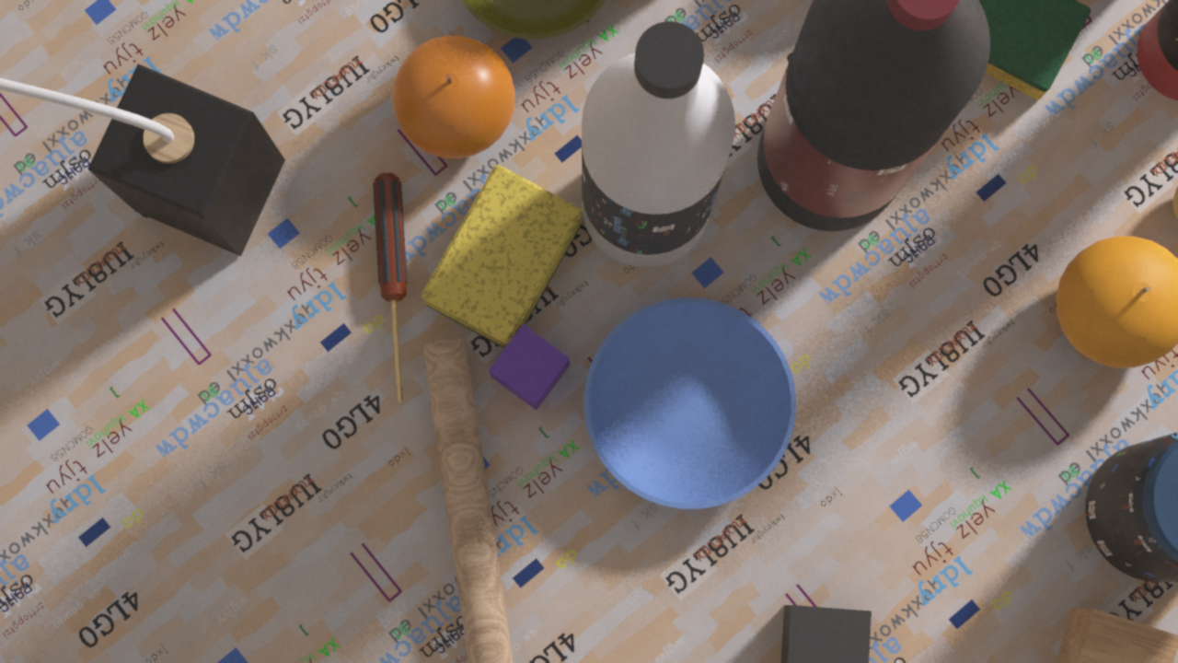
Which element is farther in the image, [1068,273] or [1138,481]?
[1068,273]

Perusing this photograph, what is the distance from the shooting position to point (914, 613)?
1059 mm

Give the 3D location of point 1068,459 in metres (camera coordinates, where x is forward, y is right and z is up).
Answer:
(1.073, 0.279, -0.075)

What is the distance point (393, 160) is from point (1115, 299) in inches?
16.66

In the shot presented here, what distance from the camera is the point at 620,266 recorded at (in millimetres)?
1088

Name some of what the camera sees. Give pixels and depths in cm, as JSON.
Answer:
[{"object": "sponge", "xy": [1032, 40], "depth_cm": 108.5}, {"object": "block", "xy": [529, 366], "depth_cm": 104.6}]

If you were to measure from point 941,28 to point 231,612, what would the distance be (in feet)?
1.729

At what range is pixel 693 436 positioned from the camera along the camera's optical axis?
107.0 cm

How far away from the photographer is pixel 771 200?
1093 millimetres

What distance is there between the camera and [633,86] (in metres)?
0.833

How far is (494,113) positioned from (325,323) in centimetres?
16.0

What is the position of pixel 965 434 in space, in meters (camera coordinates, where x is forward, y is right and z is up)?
(1.075, 0.220, -0.060)

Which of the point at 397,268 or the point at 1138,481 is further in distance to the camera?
the point at 397,268

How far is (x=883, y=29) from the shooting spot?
81.8 cm

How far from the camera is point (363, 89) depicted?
3.621 ft

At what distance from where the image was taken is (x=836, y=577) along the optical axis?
1062 mm

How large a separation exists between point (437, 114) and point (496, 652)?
0.995 feet
